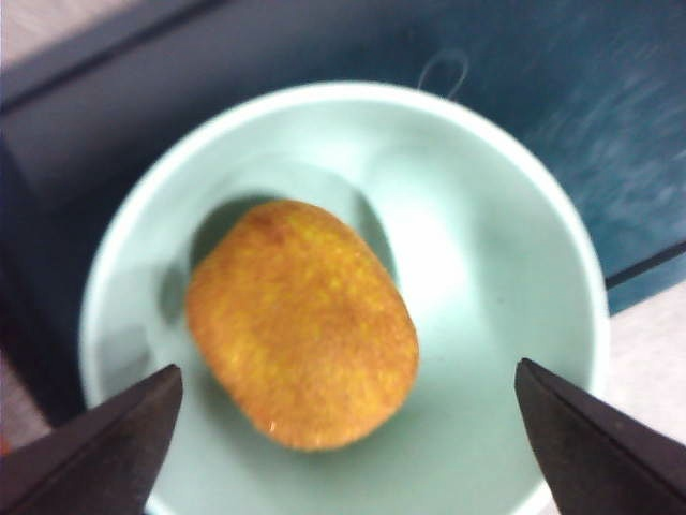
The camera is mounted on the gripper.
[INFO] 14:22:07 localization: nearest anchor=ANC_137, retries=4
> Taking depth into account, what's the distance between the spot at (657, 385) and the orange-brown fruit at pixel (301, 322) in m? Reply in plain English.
Measured in 3D, the distance from the spot at (657, 385) to the orange-brown fruit at pixel (301, 322) is 0.146 metres.
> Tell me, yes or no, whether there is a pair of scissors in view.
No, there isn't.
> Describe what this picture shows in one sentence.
A rounded, lumpy orange-brown object sits in a pale mint-green bowl, with two dark gripper fingers reaching in from the lower corners.
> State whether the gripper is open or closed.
Open.
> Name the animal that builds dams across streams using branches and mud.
The beaver builds dams from branches and mud.
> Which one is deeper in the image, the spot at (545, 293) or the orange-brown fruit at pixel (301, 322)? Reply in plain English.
Of the orange-brown fruit at pixel (301, 322) and the spot at (545, 293), the one sitting further away is the spot at (545, 293).
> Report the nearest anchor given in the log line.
ANC_137
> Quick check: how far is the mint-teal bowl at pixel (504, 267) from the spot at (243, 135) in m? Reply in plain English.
The direct distance between the mint-teal bowl at pixel (504, 267) and the spot at (243, 135) works out to 0.092 metres.
